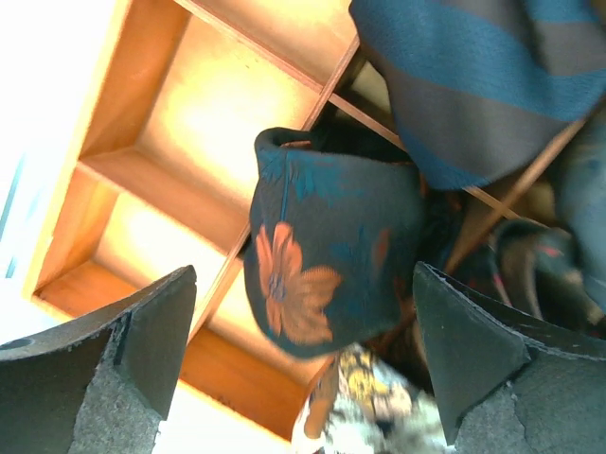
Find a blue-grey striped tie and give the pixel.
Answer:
(482,84)

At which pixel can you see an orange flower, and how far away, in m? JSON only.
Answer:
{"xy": [309, 289], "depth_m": 0.115}

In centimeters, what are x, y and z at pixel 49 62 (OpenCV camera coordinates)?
(-15.1, -9.7, 21.4)

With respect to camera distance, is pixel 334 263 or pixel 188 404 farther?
pixel 188 404

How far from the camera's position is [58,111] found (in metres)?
0.22

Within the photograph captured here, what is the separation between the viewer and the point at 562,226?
143 mm

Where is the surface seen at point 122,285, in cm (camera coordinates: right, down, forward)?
(-11.8, 3.6, 23.4)

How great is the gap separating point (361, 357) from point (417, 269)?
1.70 inches

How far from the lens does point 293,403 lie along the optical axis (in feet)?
0.76

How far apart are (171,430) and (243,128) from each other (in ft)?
0.79

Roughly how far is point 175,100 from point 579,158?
0.605 ft

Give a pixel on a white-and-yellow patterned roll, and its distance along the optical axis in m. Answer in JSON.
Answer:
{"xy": [369, 403], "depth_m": 0.147}

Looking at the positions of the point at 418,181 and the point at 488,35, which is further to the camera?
the point at 418,181

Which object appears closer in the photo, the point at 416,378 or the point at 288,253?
the point at 288,253

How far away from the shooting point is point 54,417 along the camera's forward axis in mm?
66

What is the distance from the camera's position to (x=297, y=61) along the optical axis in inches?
7.11

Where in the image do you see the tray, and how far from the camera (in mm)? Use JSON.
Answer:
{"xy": [143, 142], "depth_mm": 204}

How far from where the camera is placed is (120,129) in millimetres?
183

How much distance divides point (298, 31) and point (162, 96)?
7.9 cm

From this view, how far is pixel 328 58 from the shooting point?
178mm

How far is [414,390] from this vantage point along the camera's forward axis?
14.1cm
